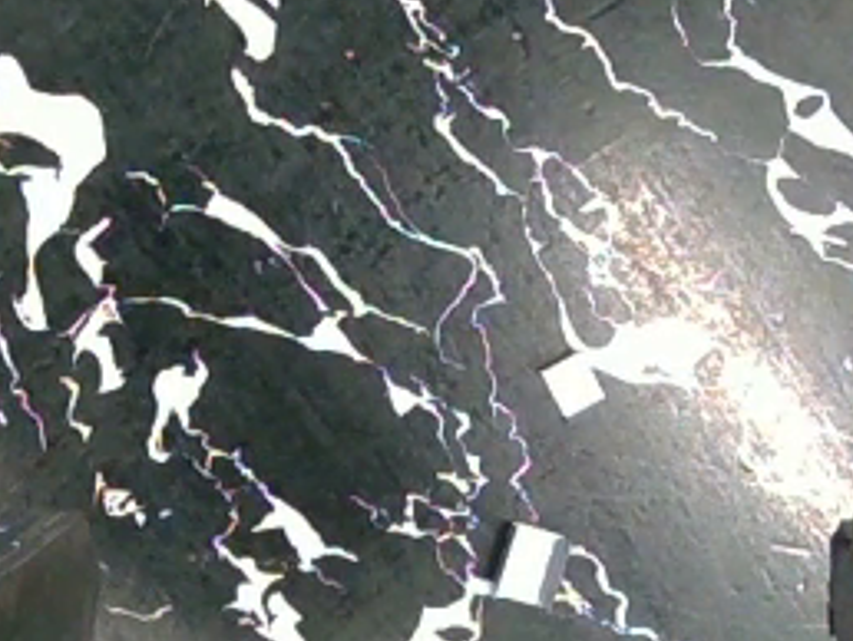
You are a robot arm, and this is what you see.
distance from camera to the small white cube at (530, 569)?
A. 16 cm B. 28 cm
B
